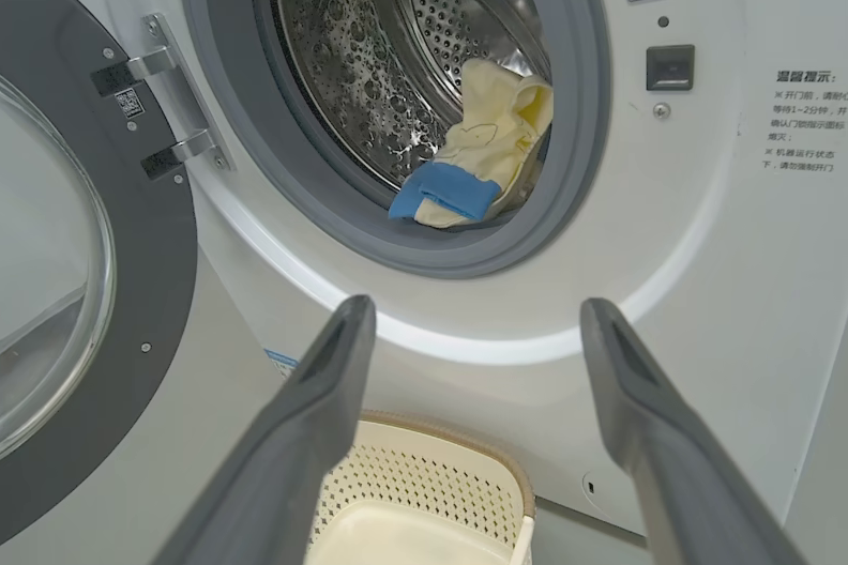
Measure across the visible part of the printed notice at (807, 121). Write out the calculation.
Actual size ≈ 4.3 cm
Endpoints: (804, 174), (810, 70)
Size in the image = √((810 - 804)² + (174 - 70)²) = 104 px
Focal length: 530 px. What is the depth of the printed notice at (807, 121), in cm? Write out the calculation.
Distance from the camera = focal length × actual size / size in the image = 530 × 4.3 / 104 = 21.9 cm
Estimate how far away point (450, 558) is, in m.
0.512
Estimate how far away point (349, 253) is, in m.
0.454
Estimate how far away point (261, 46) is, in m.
0.417
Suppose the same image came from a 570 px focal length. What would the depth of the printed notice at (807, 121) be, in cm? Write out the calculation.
Distance from the camera = focal length × actual size / size in the image = 570 × 4.3 / 104 = 23.6 cm
